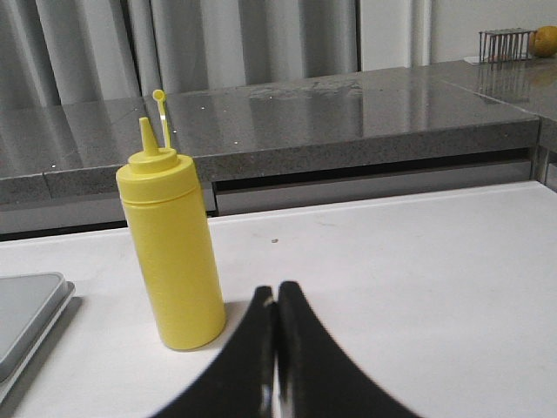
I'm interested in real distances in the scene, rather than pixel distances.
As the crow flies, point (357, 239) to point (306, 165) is 0.131 m.
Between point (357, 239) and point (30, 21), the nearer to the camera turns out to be point (357, 239).
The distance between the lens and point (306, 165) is 0.591 m.
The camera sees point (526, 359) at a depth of 0.329 m.
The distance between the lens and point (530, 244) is 0.472 m.
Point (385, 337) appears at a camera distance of 0.367 m.
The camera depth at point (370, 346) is 0.360 m.
